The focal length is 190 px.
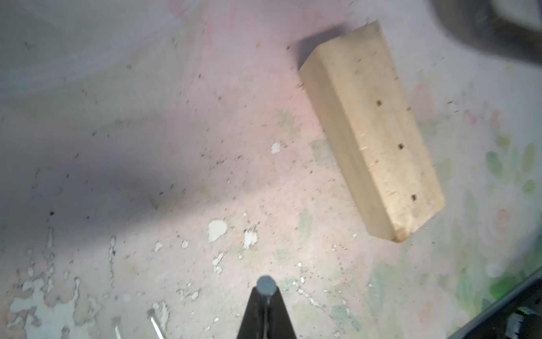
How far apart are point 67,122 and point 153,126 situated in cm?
6.4

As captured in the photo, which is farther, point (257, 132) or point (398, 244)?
point (398, 244)

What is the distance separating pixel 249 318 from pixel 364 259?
8.08 inches

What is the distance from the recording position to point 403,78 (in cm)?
24.4

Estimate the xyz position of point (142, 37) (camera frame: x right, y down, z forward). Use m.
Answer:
(-0.110, -0.121, 0.170)

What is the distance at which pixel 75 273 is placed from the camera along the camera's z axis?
0.157m

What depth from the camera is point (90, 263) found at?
0.160m

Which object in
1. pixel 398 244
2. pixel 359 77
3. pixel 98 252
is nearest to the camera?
pixel 98 252

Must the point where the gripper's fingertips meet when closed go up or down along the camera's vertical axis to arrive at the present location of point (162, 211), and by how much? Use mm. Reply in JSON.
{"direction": "up", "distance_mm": 25}

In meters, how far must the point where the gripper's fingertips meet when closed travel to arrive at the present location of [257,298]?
0.013

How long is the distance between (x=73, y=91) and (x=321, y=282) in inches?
11.43

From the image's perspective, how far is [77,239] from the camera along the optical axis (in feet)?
0.518

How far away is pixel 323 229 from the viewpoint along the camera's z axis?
0.215 m

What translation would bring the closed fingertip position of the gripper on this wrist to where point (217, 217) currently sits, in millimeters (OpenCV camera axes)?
(-46, -18, 91)

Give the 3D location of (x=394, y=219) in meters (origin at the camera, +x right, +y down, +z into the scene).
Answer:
(0.130, 0.036, 0.190)

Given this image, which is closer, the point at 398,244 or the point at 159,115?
the point at 159,115

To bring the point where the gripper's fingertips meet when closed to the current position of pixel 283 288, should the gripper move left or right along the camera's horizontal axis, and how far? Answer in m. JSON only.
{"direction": "right", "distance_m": 0.020}

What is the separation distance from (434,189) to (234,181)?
0.215 m

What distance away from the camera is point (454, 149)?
0.877 feet

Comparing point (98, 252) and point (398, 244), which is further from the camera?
point (398, 244)

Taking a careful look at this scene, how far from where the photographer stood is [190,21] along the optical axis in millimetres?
180

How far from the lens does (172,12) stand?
0.579 feet

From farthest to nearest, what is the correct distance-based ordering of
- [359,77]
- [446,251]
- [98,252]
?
[446,251], [359,77], [98,252]

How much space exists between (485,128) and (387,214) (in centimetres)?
25.1

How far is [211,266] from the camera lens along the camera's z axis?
0.185 m

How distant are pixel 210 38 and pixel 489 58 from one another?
1.328 feet

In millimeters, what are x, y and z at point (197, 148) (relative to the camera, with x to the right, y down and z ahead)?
(-65, -29, 182)
